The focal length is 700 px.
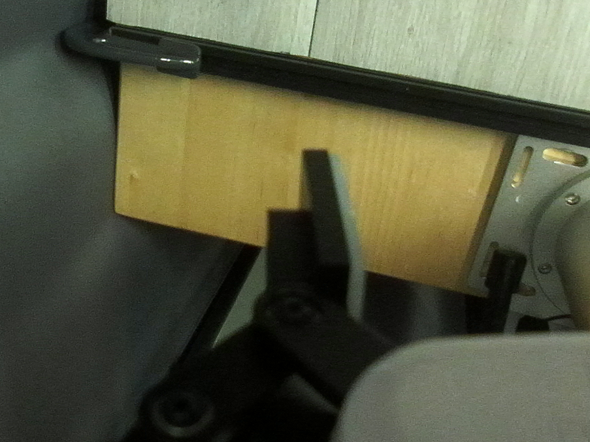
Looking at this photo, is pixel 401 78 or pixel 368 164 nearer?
pixel 401 78

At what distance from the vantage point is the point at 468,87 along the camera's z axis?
0.488 metres

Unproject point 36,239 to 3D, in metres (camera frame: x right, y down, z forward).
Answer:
(-0.183, 0.013, 0.492)

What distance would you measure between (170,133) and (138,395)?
11.11 inches

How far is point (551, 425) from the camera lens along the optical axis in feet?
0.244

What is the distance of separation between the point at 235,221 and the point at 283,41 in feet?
0.495

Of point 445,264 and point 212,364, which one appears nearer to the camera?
point 212,364

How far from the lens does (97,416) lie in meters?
0.619

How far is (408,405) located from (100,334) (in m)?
0.556

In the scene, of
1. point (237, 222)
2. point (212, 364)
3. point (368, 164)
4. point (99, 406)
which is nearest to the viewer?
point (212, 364)

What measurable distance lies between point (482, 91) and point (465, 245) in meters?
0.116

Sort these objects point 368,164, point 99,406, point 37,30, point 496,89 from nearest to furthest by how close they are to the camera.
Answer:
1. point 37,30
2. point 496,89
3. point 368,164
4. point 99,406

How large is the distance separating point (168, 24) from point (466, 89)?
8.65 inches

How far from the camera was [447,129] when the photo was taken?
501 millimetres

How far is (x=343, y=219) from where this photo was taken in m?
0.121

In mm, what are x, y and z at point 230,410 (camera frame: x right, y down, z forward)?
(-9, 26, 98)

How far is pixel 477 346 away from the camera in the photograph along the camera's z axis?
83 mm

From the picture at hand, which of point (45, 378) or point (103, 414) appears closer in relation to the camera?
point (45, 378)

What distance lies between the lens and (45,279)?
0.510 meters

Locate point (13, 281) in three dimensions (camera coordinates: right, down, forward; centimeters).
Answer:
(-19.3, 4.1, 47.6)

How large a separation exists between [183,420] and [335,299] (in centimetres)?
3.1

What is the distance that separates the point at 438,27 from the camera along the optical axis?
1.560ft

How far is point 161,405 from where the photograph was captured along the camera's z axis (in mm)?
96
